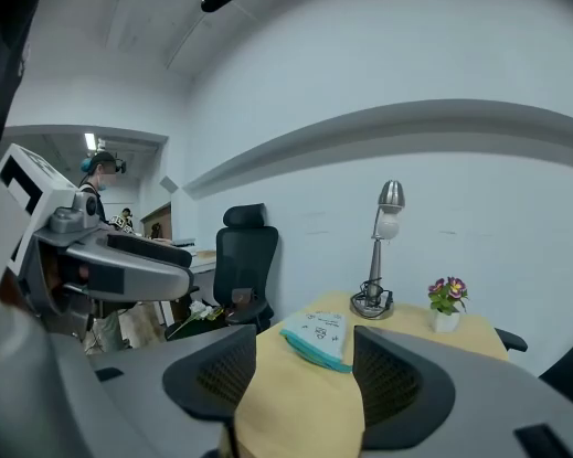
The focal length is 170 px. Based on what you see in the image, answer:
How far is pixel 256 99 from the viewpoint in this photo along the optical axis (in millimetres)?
991

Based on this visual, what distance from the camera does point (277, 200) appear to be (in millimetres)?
1083

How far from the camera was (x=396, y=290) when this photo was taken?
640mm

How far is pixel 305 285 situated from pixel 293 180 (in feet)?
2.111

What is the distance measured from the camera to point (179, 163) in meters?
1.798

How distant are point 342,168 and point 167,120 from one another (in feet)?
7.346

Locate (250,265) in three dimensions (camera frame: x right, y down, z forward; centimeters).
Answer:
(-23.7, 23.2, 105.1)

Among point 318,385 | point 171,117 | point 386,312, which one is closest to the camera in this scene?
point 318,385

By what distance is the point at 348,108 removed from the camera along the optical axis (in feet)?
2.038

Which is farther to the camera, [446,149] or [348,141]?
[348,141]

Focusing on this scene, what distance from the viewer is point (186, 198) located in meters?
1.887

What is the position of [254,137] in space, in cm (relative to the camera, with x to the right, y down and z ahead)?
(-20.8, -57.8, 99.5)

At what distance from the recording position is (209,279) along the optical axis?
1300 millimetres

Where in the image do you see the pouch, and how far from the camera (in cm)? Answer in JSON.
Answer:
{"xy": [320, 337], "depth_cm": 29.8}

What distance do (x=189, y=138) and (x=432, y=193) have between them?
2285 millimetres

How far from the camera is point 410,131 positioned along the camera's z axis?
1.919ft

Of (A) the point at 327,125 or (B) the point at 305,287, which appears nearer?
(A) the point at 327,125

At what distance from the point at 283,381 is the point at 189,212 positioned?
2.100 m
